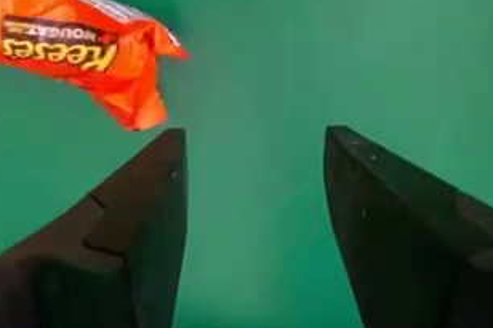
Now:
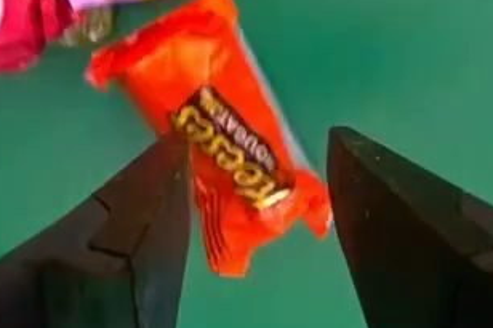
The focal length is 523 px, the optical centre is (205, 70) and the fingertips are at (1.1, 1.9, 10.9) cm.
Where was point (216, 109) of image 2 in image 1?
[23, 27]
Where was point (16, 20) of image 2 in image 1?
out of view
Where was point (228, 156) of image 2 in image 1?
[54, 51]
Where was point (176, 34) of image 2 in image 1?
out of view
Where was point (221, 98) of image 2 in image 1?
[21, 18]
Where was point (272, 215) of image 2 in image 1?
[120, 66]
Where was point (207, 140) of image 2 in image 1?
[33, 51]
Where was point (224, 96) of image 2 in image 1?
[22, 15]
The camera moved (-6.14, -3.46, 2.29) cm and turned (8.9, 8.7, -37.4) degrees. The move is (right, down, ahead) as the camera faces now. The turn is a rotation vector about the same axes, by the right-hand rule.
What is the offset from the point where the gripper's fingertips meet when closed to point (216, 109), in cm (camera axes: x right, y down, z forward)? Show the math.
Same point in image 1: (23, 27)
Lens distortion: small
Corrected for the turn = (23, 27) rotated by (-8.9, -8.7, 37.4) degrees = (-20, -29)
Disparity in x = -20 - 216 = -236 px
Pixels from centre = -20 - 205 = -225 px
Depth = (focal length * move right - pixels from centre * move ahead) / disparity = (523 * (-6.14) - (-225) * 2.29) / (-236) = (-3211.22 - (-515.25)) / (-236) = -2695.97 / (-236) = 11.4 cm
Right of the camera = (x - centre x) * depth / focal length = (216 - 205) * 11.4 / 523 = 0.2 cm
Down from the camera = (y - centre y) * depth / focal length = (109 - 70) * 11.4 / 523 = 0.9 cm
Offset = (right, down, depth) - fingertips = (0.2, 0.9, 11.4) - (1.1, 1.9, 10.9) = (-0.9, -1.0, 0.5) cm
If I closed now, would that point be between the fingertips? maybe
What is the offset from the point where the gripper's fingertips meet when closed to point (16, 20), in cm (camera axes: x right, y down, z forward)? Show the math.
Same point in image 1: out of view, so can't triangulate
Estimated depth: about 11.4 cm
Right of the camera = (x - centre x) * depth / focal length = (16 - 205) * 11.4 / 523 = -4.1 cm
Down from the camera = (y - centre y) * depth / focal length = (20 - 70) * 11.4 / 523 = -1.1 cm
Offset = (right, down, depth) - fingertips = (-4.1, -1.1, 11.4) - (1.1, 1.9, 10.9) = (-5.2, -3.0, 0.5) cm
If I closed now, would that point be between the fingertips? no
